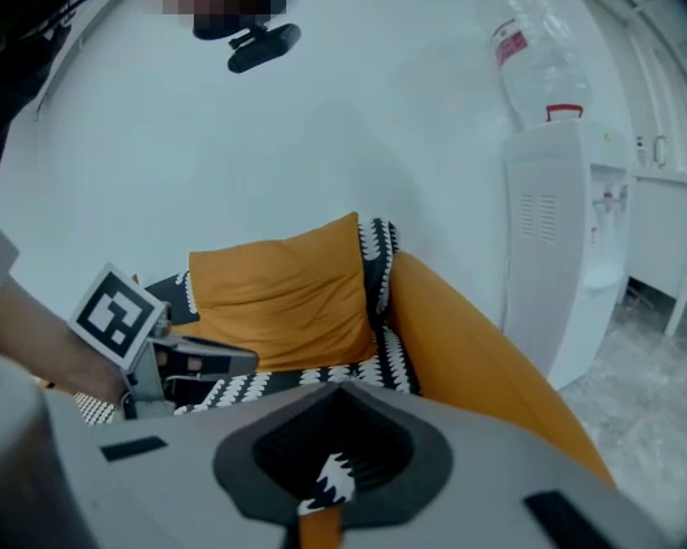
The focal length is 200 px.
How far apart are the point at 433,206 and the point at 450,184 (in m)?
0.096

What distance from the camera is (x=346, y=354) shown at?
0.428 metres

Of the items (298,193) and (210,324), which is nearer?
(210,324)

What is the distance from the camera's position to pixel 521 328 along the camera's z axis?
57.8 cm

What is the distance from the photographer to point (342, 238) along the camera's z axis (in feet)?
1.599

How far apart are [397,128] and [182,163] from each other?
0.812m

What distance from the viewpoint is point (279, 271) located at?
481 millimetres

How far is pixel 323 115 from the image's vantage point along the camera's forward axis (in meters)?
0.543

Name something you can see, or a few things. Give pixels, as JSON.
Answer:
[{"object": "armrest", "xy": [483, 351]}, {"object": "water dispenser", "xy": [564, 234]}]

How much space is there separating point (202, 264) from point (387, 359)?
0.600 metres

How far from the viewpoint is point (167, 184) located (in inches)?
24.68

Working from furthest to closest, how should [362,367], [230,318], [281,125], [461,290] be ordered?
[461,290] → [281,125] → [230,318] → [362,367]

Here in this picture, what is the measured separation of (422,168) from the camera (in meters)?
0.576

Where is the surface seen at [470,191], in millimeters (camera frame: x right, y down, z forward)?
(430, -285, 582)

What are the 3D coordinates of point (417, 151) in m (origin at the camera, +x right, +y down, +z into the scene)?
(0.236, -0.397, 0.561)

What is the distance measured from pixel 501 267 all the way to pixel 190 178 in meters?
1.257

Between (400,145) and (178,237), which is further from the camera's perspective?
(178,237)

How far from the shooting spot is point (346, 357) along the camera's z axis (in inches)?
16.78
